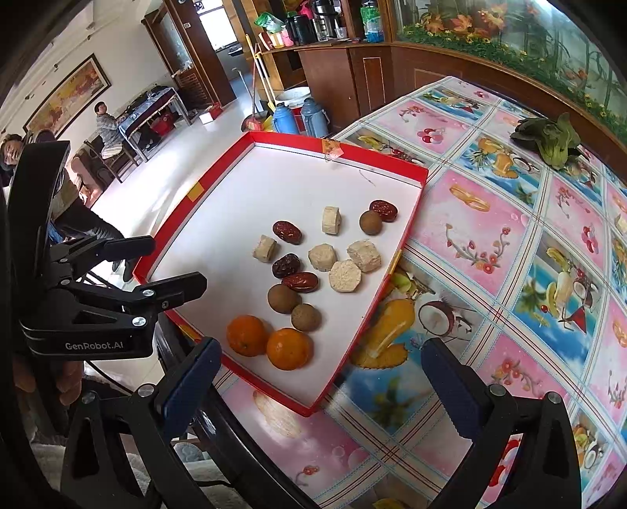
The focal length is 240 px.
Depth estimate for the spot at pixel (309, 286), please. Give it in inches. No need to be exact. 8 inches
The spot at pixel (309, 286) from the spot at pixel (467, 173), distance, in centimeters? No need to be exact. 25 centimeters
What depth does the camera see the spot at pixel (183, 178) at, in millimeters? 1925 millimeters
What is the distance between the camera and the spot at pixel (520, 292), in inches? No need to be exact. 7 inches
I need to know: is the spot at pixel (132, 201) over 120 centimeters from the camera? yes
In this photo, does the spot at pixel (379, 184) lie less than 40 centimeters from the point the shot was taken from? yes
